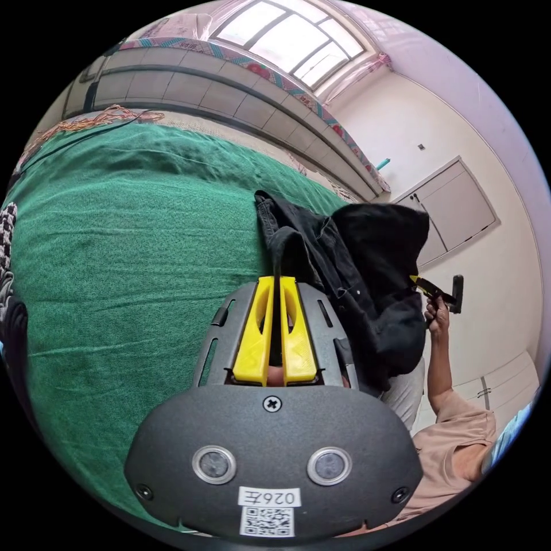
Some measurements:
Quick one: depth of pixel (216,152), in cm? 35.0 cm
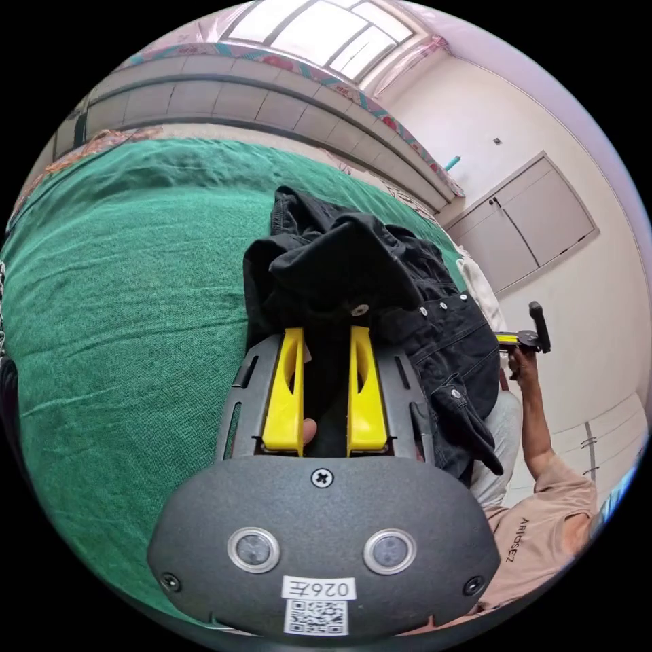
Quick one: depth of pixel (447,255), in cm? 83.9 cm
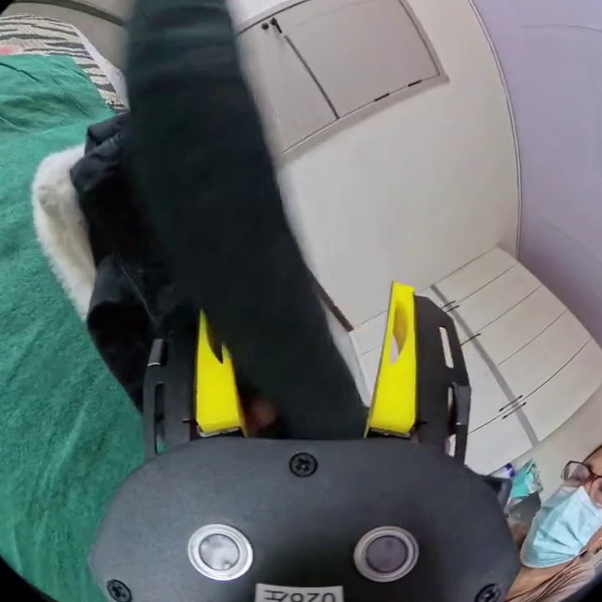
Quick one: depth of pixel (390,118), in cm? 157.7 cm
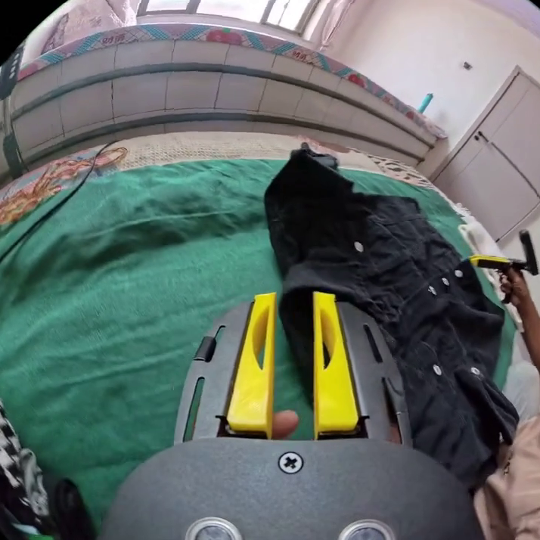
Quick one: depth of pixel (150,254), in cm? 32.6 cm
